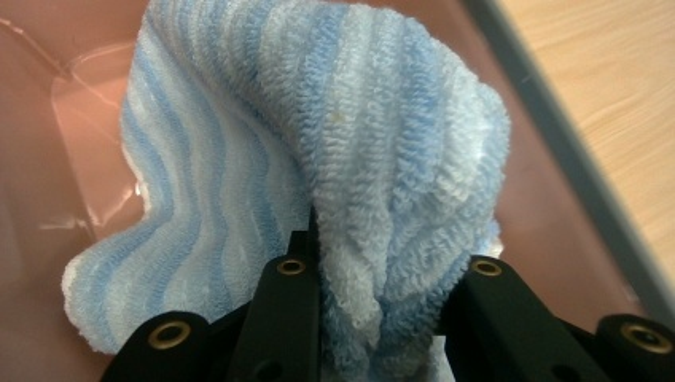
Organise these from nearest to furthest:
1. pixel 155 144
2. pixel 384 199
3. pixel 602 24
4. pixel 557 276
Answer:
pixel 384 199, pixel 155 144, pixel 557 276, pixel 602 24

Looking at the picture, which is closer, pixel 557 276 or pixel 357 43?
pixel 357 43

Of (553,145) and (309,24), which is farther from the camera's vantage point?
(553,145)

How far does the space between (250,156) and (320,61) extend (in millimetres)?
57

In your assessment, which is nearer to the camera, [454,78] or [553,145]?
[454,78]

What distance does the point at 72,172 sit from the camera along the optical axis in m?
0.17

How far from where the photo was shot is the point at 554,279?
0.655 ft

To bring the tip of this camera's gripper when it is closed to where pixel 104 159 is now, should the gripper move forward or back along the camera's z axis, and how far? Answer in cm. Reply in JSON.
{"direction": "forward", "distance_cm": 6.1}

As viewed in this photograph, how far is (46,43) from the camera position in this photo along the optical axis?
0.17 meters

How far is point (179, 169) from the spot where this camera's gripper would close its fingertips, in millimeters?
86

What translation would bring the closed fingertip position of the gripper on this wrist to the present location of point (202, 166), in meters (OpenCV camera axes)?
(-0.064, -0.016, 0.026)

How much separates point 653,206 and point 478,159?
23.9 cm

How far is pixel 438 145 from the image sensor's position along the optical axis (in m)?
0.07

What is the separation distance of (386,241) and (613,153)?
0.24m

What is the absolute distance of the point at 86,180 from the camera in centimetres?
17.0

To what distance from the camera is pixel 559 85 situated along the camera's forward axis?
0.773 feet

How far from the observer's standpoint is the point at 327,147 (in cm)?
7.0

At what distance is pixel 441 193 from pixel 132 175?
0.16 meters

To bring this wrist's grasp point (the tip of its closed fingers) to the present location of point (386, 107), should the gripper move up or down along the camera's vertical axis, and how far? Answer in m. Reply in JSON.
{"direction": "up", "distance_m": 0.023}

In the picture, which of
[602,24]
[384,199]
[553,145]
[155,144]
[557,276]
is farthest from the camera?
[602,24]

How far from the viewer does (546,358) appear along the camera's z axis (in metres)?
0.05

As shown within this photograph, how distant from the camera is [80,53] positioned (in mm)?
179

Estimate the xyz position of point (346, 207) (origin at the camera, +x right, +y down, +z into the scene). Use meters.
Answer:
(0.002, 0.003, 0.069)

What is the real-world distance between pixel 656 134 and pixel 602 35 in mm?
81

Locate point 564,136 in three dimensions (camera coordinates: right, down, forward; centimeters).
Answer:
(15.1, -3.6, 22.6)

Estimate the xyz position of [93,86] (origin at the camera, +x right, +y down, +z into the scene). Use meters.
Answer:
(-0.128, -0.055, 0.181)
